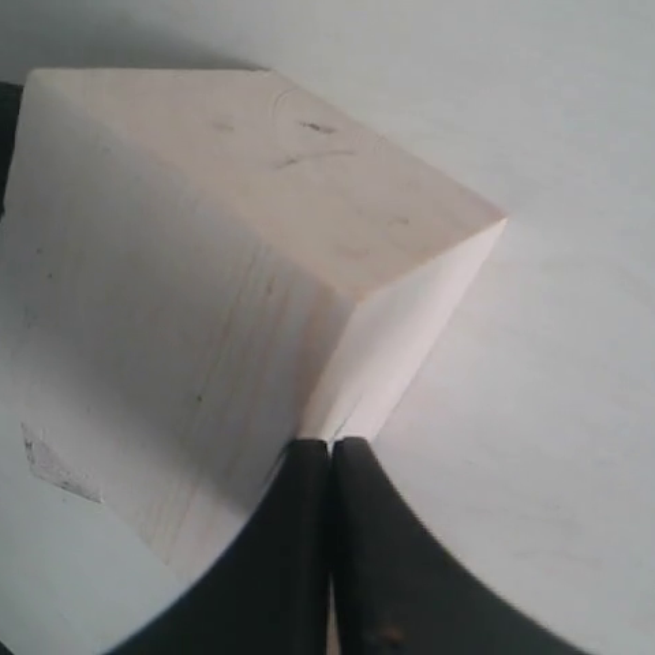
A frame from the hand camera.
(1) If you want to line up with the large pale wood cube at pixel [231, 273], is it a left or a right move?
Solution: Left
